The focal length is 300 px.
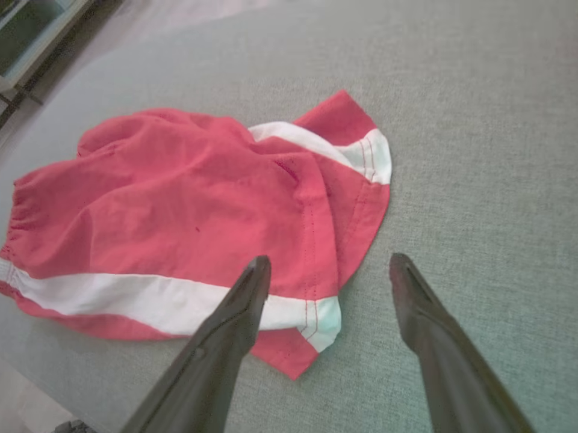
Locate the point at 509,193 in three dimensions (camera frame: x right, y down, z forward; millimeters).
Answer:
(117, -13, 145)

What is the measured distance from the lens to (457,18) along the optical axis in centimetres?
22.2

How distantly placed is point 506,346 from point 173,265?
0.643ft

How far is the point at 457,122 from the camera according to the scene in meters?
0.176

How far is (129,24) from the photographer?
1.807 meters

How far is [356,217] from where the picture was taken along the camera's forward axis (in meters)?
0.173

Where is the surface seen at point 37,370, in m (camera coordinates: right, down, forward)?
(-0.230, 0.141, 0.279)

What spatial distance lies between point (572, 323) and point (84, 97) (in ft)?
1.964

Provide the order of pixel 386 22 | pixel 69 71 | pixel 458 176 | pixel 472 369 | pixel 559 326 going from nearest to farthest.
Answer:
pixel 472 369 < pixel 559 326 < pixel 458 176 < pixel 386 22 < pixel 69 71

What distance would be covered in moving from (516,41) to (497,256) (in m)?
0.157

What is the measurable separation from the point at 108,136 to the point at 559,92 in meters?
0.317

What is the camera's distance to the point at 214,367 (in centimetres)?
6.5

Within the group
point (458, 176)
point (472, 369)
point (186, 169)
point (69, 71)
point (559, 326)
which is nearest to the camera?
point (472, 369)

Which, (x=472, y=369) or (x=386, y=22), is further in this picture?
(x=386, y=22)

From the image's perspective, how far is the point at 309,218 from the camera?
0.172 metres

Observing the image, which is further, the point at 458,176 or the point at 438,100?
the point at 438,100

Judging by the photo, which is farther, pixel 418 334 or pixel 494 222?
pixel 494 222

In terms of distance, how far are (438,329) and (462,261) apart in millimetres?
91

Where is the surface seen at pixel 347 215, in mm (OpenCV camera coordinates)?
(35, -1, 175)

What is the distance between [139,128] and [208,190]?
0.085 metres

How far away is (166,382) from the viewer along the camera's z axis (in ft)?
0.199

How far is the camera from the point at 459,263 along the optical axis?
0.142m

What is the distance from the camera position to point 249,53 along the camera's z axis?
31.8cm
